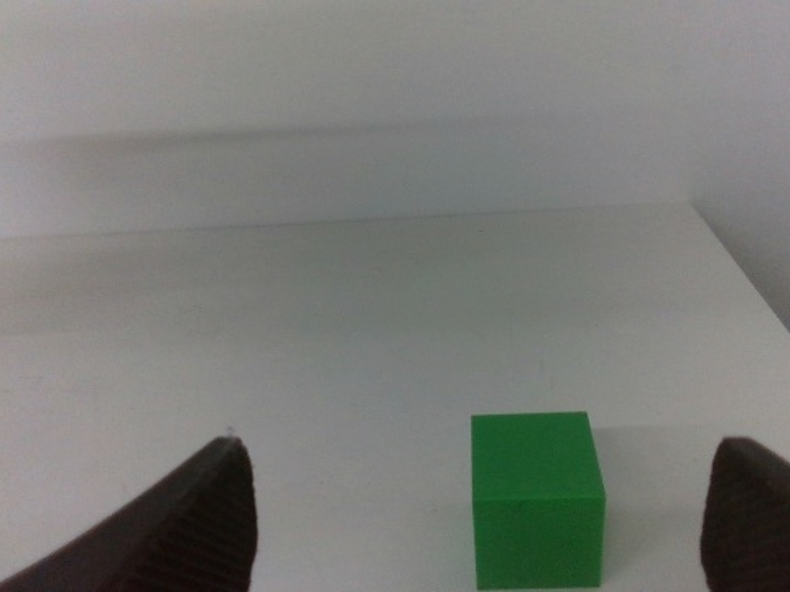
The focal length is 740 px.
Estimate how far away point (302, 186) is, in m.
0.639
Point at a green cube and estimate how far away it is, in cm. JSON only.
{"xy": [535, 467], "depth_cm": 29.8}
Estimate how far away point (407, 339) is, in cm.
48.6
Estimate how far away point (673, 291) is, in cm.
52.9
